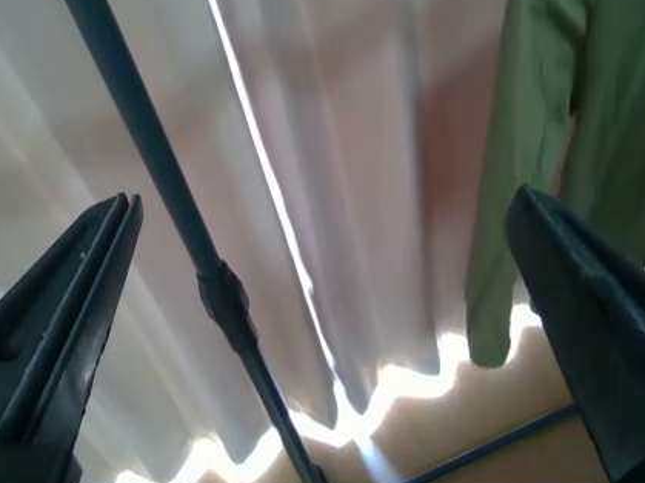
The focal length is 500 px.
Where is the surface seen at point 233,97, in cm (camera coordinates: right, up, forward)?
(-9.1, 14.7, 50.3)

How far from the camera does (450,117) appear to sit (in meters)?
0.627

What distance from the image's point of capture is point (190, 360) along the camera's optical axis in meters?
0.728

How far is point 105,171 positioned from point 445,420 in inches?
32.98

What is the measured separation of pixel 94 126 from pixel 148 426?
0.523 meters

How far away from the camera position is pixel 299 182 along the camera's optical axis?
0.595m

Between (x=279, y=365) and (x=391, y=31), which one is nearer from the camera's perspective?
(x=391, y=31)

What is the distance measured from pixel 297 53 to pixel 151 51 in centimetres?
14.7

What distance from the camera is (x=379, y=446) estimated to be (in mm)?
1023

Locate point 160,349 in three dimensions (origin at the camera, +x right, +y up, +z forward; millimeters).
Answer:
(-226, -151, 688)

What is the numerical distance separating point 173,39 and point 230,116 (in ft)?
0.314

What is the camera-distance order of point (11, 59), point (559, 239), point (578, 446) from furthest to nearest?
point (578, 446) > point (11, 59) > point (559, 239)

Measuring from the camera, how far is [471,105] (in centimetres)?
62.7

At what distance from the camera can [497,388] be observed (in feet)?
3.522

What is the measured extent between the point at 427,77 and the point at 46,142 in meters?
0.416

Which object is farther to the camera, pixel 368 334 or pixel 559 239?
pixel 368 334

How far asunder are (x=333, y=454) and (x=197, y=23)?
0.867 meters

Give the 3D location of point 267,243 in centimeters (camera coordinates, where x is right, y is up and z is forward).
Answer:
(-7.1, -0.2, 63.7)

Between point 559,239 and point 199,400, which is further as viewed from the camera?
point 199,400

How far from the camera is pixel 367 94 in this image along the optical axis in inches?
22.47

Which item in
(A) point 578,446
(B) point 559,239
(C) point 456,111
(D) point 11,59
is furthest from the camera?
(A) point 578,446

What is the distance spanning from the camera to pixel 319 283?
0.715 meters

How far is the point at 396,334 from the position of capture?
2.878 ft
